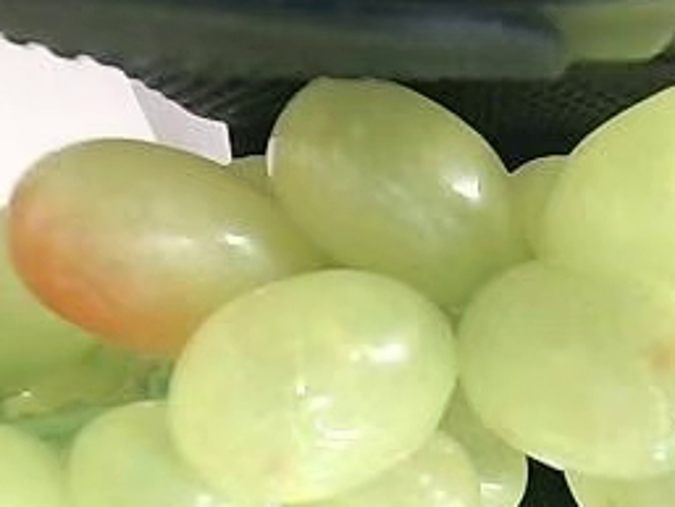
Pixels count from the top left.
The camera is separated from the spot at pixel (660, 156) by 7.7 cm.
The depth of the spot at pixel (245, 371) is 7.4 cm.
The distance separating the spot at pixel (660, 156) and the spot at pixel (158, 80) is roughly 5.1 cm.
